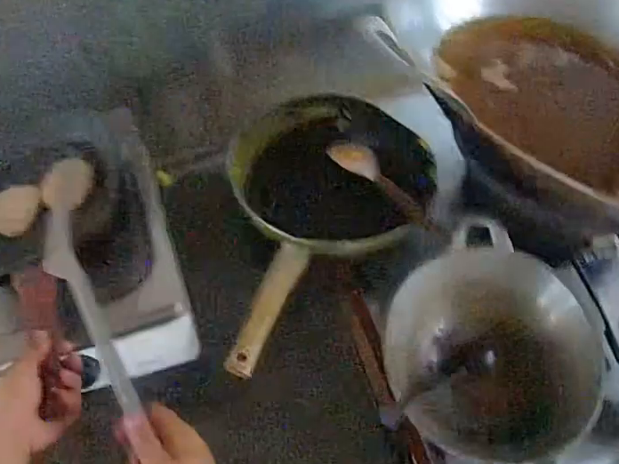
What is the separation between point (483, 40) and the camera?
27.57 inches

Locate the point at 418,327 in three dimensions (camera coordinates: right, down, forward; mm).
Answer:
(124, 102, 597)

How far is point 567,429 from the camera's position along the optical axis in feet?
1.879

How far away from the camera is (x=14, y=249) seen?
1.824 feet

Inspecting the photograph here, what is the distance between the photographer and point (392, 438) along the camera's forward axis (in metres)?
0.557

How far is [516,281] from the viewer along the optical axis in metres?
0.638

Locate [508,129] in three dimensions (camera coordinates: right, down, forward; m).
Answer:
(0.251, -0.129, 0.640)

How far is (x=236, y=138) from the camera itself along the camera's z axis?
0.760 metres

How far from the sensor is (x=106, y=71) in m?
0.737

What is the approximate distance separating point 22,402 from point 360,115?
2.007 feet

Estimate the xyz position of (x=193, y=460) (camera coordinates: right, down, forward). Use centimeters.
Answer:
(-8.1, 16.9, 37.5)

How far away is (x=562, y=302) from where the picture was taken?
62.6cm

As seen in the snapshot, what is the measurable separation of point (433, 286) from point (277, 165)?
27.8 cm

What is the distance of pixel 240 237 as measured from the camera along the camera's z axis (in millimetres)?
674
